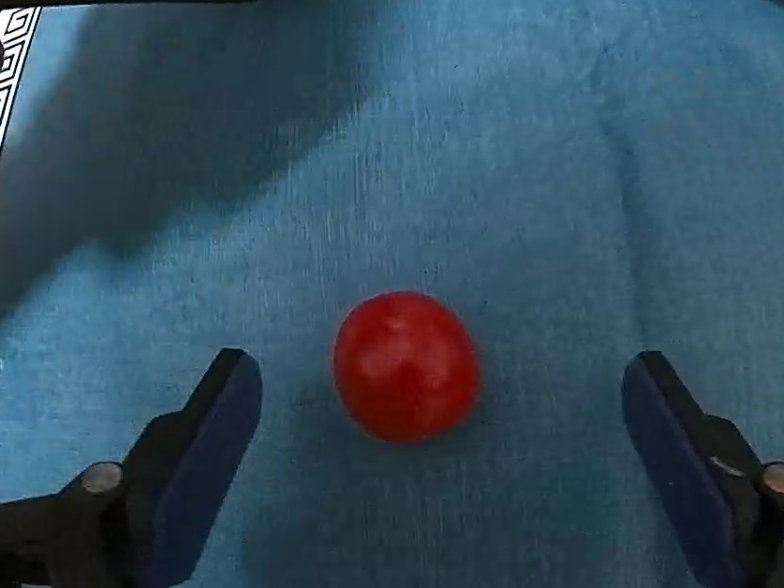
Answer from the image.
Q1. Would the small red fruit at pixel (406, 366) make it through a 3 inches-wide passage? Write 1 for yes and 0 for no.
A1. 1

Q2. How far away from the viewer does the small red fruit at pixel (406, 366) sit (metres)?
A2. 0.11 metres

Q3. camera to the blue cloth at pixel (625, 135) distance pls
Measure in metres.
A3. 0.15 metres

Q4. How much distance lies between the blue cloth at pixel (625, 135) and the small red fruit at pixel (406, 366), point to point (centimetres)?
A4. 8 centimetres

